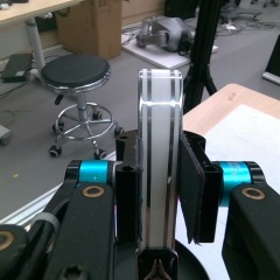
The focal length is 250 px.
Question: Estimate depth: the silver fob at pixel [158, 111].
[A] 0.3 ft [B] 0.6 ft [C] 1.1 ft
Answer: A

Question: Now find how far point [104, 70] is from the silver fob at pixel [158, 111].
[A] 7.7 ft [B] 3.7 ft
Answer: B

Question: How far from the camera would you say point [225, 26] is?
[A] 6.3 ft [B] 9.7 ft
Answer: B

Question: Point [104, 70] or point [103, 18], which one's closer?
[A] point [103, 18] [B] point [104, 70]
Answer: B

Question: How far into the scene is point [245, 257], counting from the camera?
[A] 0.2 ft [B] 1.1 ft [C] 0.5 ft [D] 0.1 ft
Answer: A

Question: What depth would a depth sensor at the camera report for point [115, 68]?
[A] 4.0 ft [B] 7.1 ft [C] 1.3 ft [D] 2.3 ft
Answer: B

Question: For my depth test, please say which of point [67, 138] and point [70, 89] is the farther object.
[A] point [67, 138] [B] point [70, 89]
Answer: A

